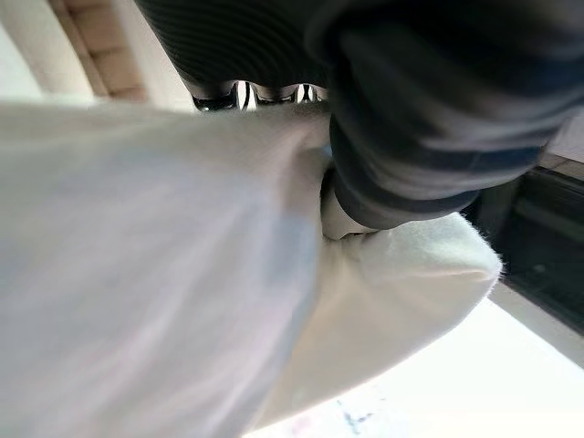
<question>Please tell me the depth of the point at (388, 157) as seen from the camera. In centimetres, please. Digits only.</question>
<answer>5.6</answer>
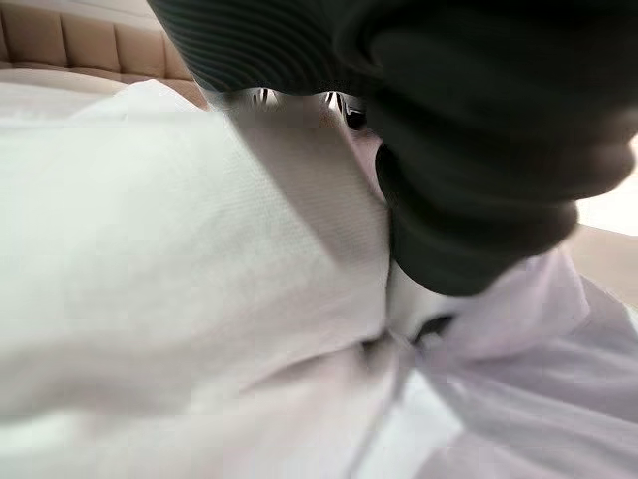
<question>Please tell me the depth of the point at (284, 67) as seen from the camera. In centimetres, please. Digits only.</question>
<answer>6.4</answer>
